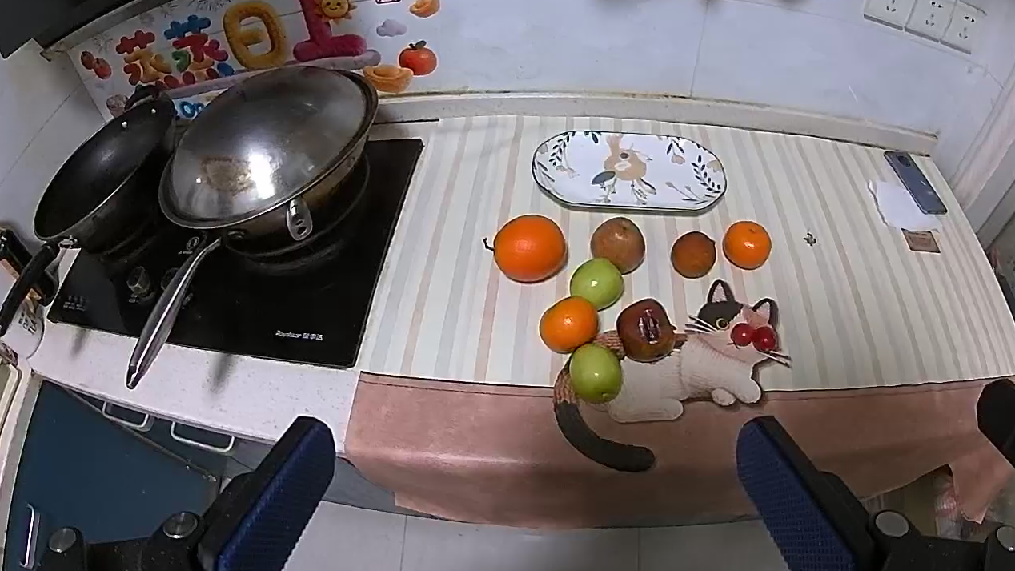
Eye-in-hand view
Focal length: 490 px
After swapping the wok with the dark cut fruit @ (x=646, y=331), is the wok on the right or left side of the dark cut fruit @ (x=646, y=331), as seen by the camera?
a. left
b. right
b
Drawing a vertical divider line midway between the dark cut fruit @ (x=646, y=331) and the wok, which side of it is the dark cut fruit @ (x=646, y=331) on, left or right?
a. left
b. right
b
